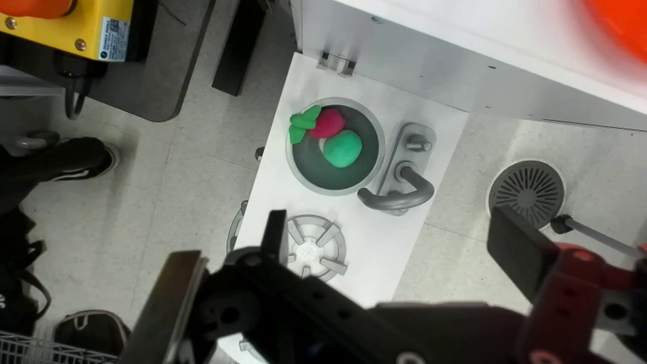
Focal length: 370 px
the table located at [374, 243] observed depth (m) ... 0.650
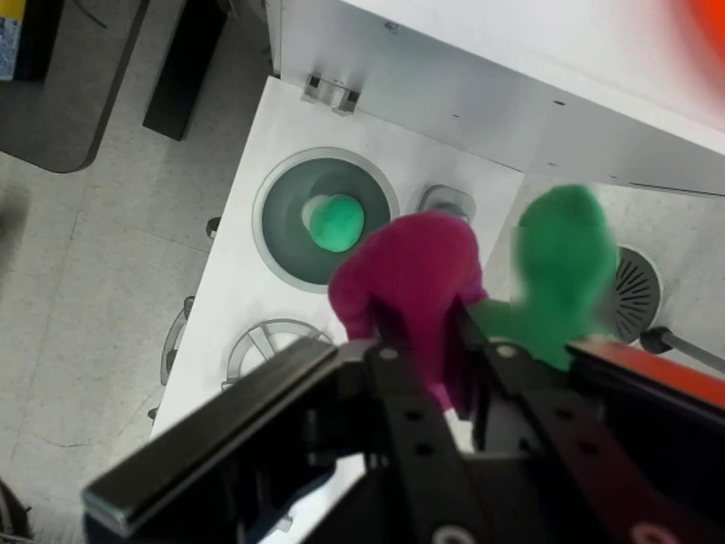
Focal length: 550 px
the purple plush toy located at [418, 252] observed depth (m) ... 0.165
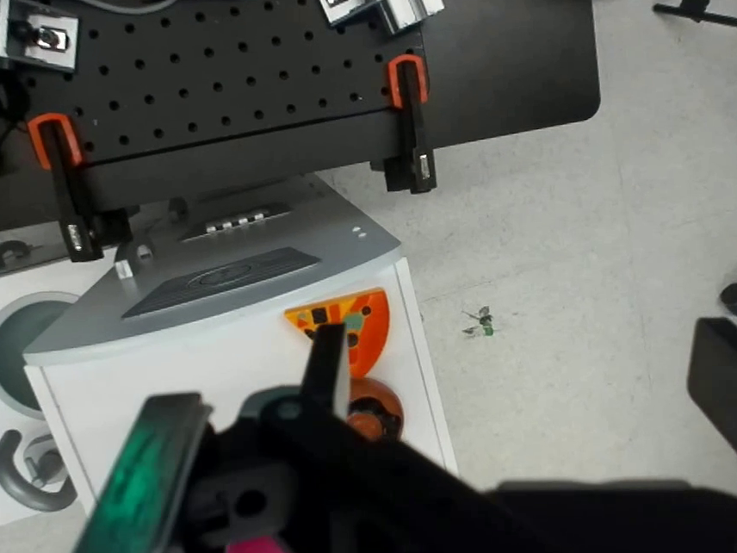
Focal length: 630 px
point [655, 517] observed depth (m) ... 0.088
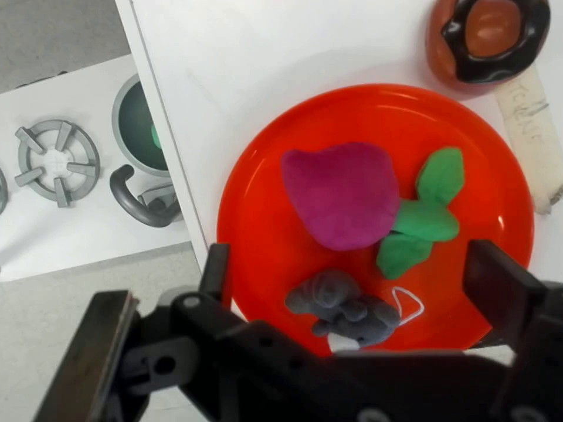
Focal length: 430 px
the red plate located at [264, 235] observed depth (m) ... 0.277
